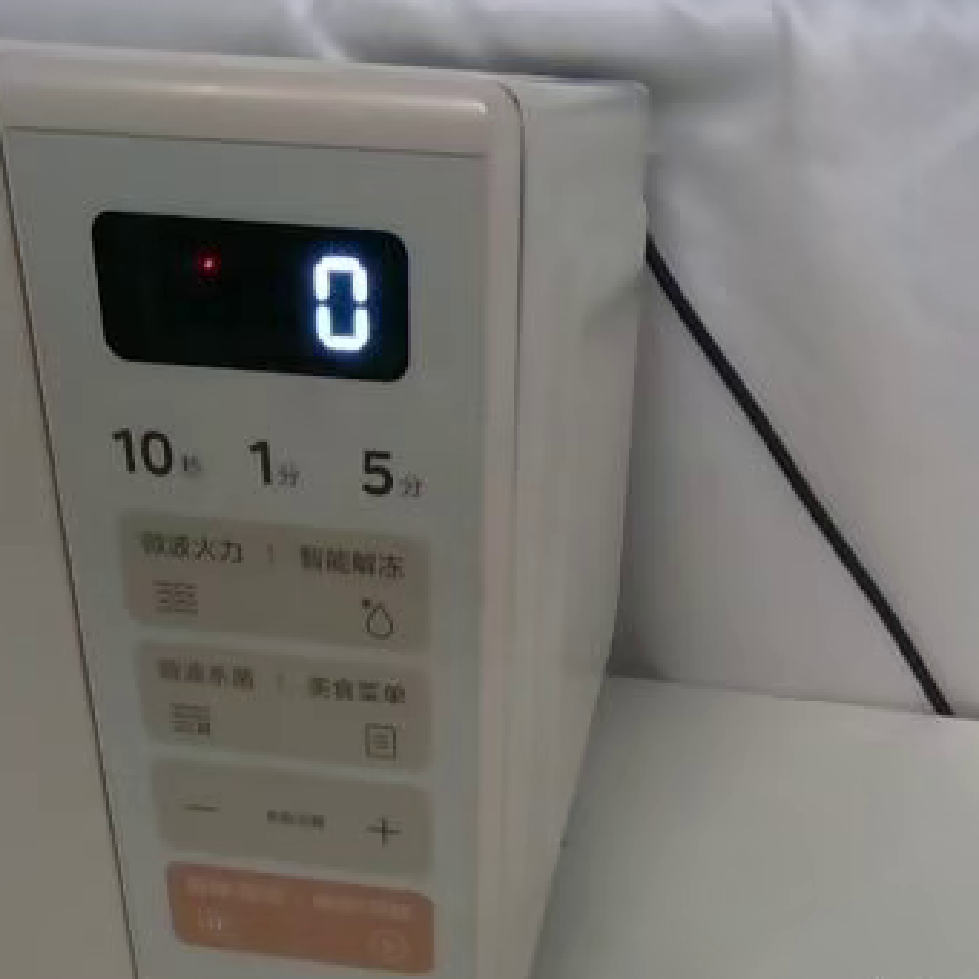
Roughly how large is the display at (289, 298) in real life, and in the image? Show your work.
True size ≈ 5.2 cm
Opposite edges: (100, 285), (406, 307)
Size in the image = √((406 - 100)² + (307 - 285)²) = 307 px
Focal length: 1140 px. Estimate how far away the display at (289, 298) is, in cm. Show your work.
Depth = focal length × true size / size in the image = 1140 × 5.2 / 307 = 19.3 cm
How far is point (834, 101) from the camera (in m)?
0.412
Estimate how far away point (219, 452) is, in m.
0.197
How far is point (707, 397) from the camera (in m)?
0.476
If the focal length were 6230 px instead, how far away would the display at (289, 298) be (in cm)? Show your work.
Depth = focal length × true size / size in the image = 6230 × 5.2 / 307 = 105.5 cm
